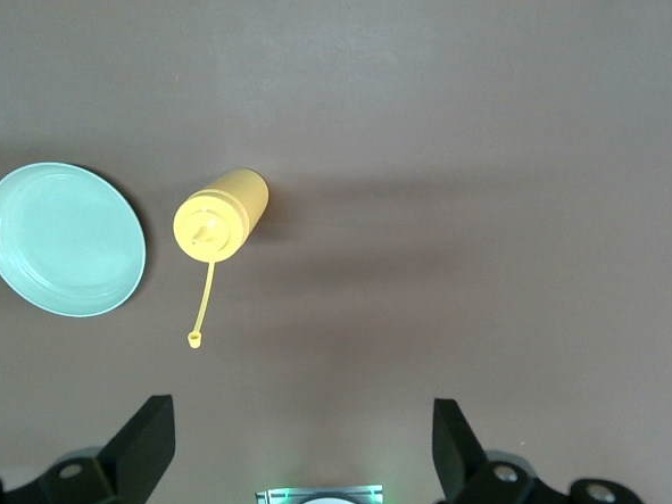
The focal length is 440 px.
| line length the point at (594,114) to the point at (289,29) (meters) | 0.363 |
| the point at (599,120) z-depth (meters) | 0.506 |
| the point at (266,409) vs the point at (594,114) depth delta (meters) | 0.139 |
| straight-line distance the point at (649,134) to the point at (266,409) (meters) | 0.611 |
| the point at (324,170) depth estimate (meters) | 0.531 |
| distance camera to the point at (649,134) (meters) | 0.510 |
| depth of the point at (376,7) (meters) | 0.473 |
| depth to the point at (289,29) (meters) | 0.482 |
